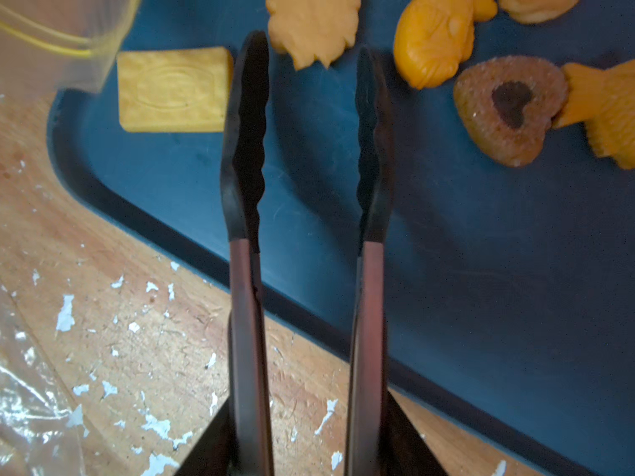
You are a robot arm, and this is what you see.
<question>Which side, left or right, should the arm veer to avoid clipping the sugary brown heart?</question>
<answer>left</answer>
<question>If the robot pushed the plump orange fish near [433, 41] sideways toward the plain yellow square, would it push to the left or right, as seen by the camera?</question>
<answer>left</answer>
<question>After releasing the plump orange fish near [433, 41], which way in the camera image should the wrist move to get to the plain yellow square, left or right?</question>
<answer>left</answer>
<question>If you're looking at the ridged fish near [631, 126] in the image and want to look at the sugary brown heart next, which way do you shift your gaze, right or left?</question>
<answer>left</answer>
<question>If the image were rotated 180 degrees, which side would the ridged fish near [631, 126] be on, left or right?</question>
<answer>left</answer>
